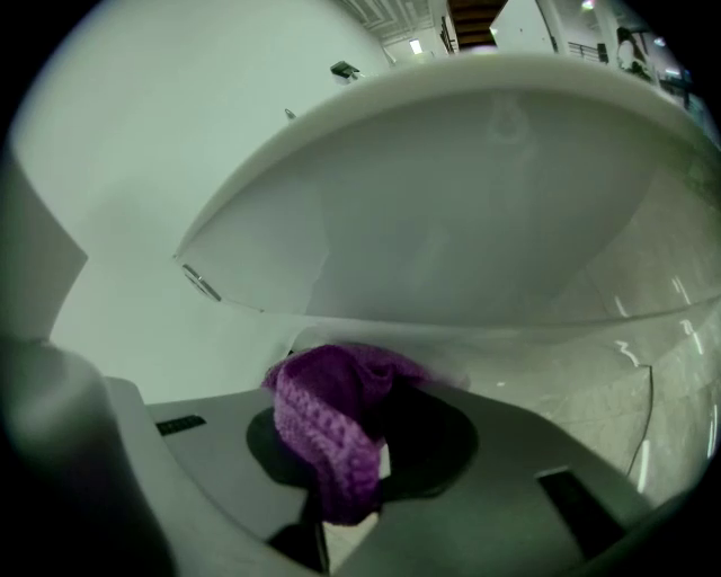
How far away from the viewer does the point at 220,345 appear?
1.178ft

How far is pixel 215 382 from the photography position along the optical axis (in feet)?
1.094

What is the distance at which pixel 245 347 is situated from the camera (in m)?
0.422

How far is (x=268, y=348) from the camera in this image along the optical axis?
0.494 meters

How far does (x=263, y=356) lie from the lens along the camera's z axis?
1.548 ft

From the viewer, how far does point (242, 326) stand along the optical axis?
420mm

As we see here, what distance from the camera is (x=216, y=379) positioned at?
338 millimetres

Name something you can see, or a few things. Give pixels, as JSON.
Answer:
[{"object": "curved bowl", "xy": [473, 204]}, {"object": "cloth", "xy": [332, 423]}]
